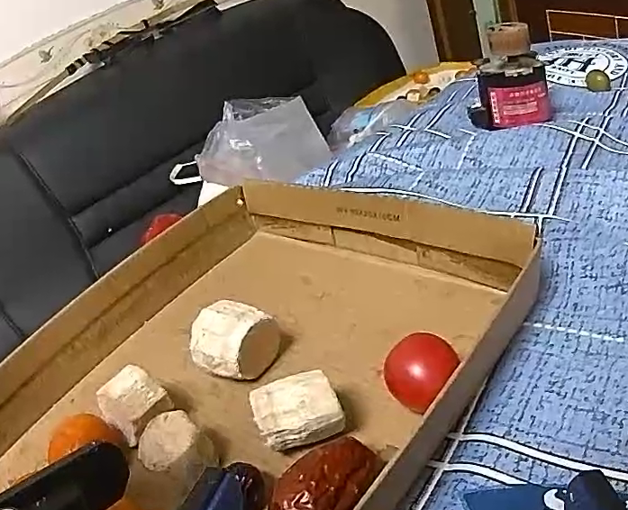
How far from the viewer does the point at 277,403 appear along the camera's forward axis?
0.198 m

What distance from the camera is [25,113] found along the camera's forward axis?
102.8cm

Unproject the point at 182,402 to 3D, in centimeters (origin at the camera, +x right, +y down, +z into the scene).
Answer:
(-6.3, 6.7, 24.8)

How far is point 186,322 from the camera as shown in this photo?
0.304 meters

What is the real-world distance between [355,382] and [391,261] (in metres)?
0.090

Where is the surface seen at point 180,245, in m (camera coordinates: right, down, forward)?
(-0.082, -0.007, 0.333)

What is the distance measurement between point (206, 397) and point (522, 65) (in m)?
0.345

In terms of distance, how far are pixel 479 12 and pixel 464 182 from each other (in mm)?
1316

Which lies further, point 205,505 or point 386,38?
point 386,38

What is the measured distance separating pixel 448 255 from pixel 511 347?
0.064 m

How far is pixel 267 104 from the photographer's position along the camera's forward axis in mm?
939

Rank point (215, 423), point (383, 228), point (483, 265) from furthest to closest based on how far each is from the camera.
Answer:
point (383, 228)
point (483, 265)
point (215, 423)

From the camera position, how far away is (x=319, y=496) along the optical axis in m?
0.168

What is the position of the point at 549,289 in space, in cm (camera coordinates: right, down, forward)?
(11.4, 1.5, 25.2)

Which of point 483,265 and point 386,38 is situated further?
point 386,38

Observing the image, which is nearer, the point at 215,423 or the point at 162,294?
the point at 215,423

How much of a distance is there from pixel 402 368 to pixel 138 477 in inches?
4.78

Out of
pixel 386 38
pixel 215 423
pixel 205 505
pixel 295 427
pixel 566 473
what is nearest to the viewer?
pixel 205 505

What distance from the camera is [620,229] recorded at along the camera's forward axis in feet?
0.904

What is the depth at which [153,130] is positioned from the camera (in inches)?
42.03

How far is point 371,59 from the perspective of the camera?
129.6 cm

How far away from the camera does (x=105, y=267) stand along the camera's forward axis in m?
0.984

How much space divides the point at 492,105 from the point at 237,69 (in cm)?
84.4
